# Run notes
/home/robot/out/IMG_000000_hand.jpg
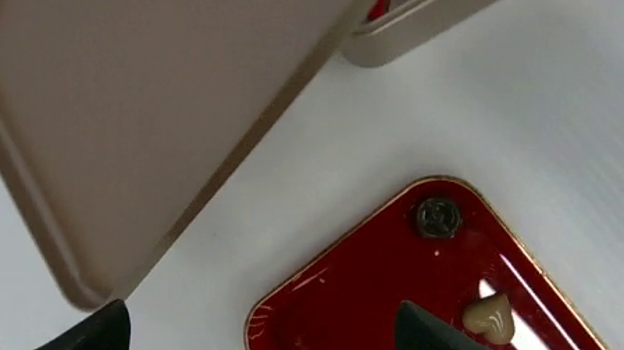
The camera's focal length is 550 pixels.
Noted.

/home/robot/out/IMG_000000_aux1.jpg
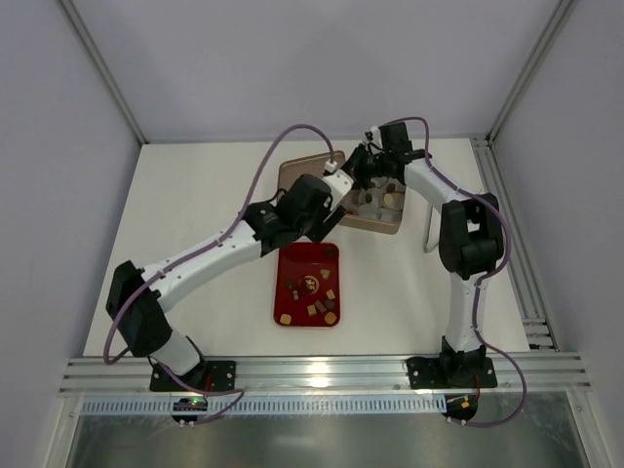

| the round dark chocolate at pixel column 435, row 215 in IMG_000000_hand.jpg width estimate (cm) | 2.4 |
